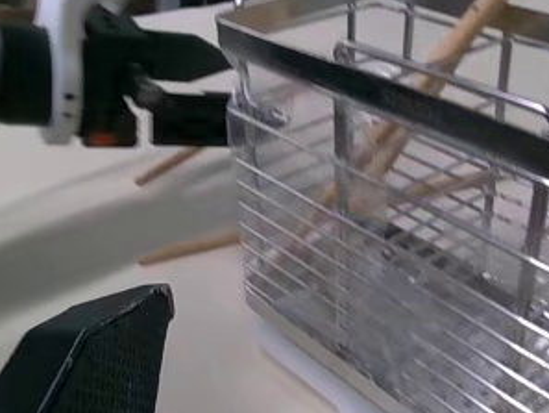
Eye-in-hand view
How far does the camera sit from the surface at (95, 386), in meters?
~0.074 meters.

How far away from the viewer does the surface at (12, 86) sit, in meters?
~0.357 meters.

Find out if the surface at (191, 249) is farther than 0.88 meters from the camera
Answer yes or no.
No.

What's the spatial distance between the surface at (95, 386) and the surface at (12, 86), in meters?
~0.310 meters.

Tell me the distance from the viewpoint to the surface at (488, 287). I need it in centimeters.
~19.9 centimeters.

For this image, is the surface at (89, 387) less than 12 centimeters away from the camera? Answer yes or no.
Yes.

